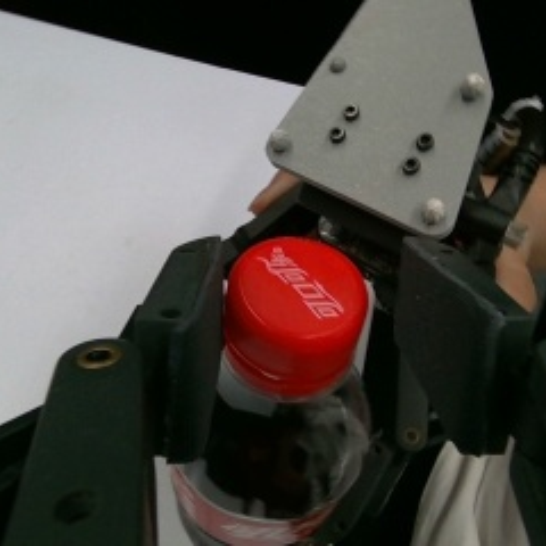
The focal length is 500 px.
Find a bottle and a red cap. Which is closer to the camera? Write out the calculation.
Bottle: at (271, 476), depth ≈ 13.3 cm
Red cap: at (294, 312), depth ≈ 10.1 cm
Compare the depths: 10.1 < 13.3
Closer: red cap
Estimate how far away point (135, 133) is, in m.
0.44
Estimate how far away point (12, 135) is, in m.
0.41
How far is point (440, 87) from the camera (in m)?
0.13
